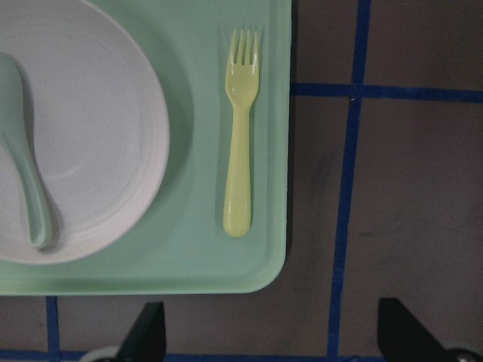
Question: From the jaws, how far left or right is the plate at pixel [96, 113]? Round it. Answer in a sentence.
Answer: To line the gripper up with the plate at pixel [96, 113], it needs to move 13 centimetres to the left.

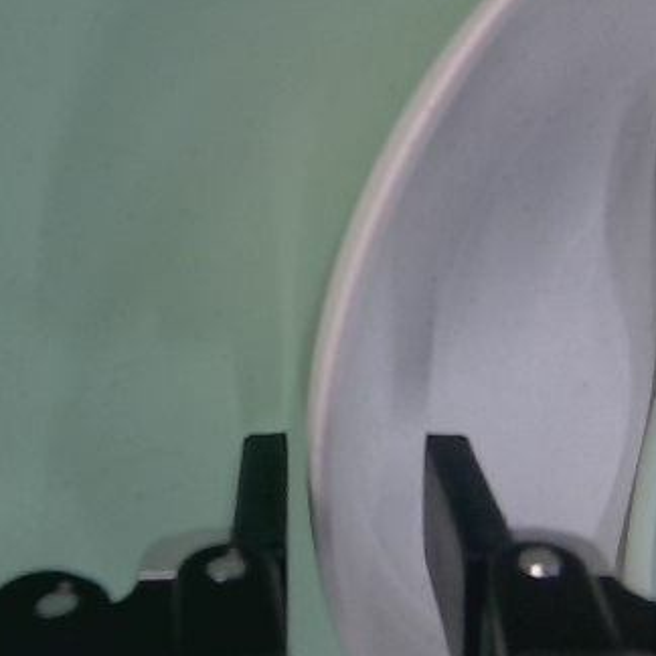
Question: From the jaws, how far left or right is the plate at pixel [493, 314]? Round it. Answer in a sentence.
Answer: To line the gripper up with the plate at pixel [493, 314], it needs to move 3 centimetres to the right.

